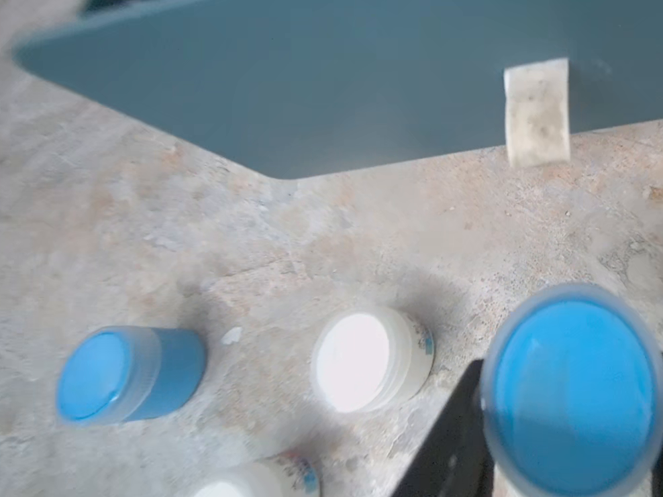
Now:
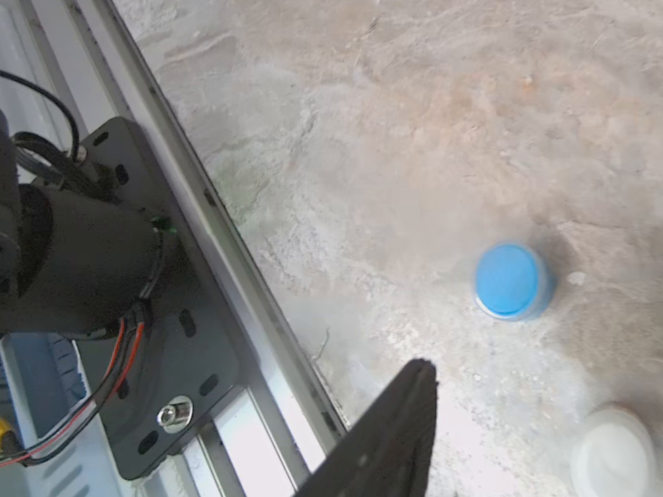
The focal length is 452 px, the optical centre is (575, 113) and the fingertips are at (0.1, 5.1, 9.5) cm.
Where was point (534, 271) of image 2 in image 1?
[126, 350]
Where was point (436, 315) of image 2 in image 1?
[76, 454]
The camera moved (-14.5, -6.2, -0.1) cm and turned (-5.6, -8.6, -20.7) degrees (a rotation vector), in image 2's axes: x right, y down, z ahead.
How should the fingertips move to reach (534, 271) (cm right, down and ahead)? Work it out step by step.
In image 1: (126, 350)
Lens distortion: small
Corrected for the turn = (126, 350) rotated by (5.6, 8.6, 20.7) degrees = (215, 137)
Parallax in x = 215 - 534 = -319 px
Pixels from centre = 215 - 575 = -360 px
Depth = (focal length × move right - pixels from centre × move ahead) / parallax = (452 × (-14.5) - (-360) × (-0.1)) / (-319) = (-6554 - 36) / (-319) = -6590 / (-319) = 20.7 cm
Right of the camera ≈ -1.9 cm
Down from the camera ≈ 6.7 cm
Offset = (right, down, depth) - fingertips = (-1.9, 6.7, 20.7) - (0.1, 5.1, 9.5) = (-2.0, 1.6, 11.2) cm
Is that point where the fingertips would close? no
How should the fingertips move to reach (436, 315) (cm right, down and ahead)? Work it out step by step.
In image 1: (76, 454)
Lens distortion: small
Corrected for the turn = (76, 454) rotated by (5.6, 8.6, 20.7) degrees = (161, 201)
Parallax in x = 161 - 436 = -275 px
Pixels from centre = 161 - 575 = -414 px
Depth = (focal length × move right - pixels from centre × move ahead) / parallax = (452 × (-14.5) - (-414) × (-0.1)) / (-275) = (-6554 - 41.4) / (-275) = -6595.4 / (-275) = 24.0 cm
Right of the camera ≈ -7.4 cm
Down from the camera ≈ 10.0 cm
Offset = (right, down, depth) - fingertips = (-7.4, 10.0, 24.0) - (0.1, 5.1, 9.5) = (-7.5, 4.9, 14.5) cm
Is that point where the fingertips would close? no
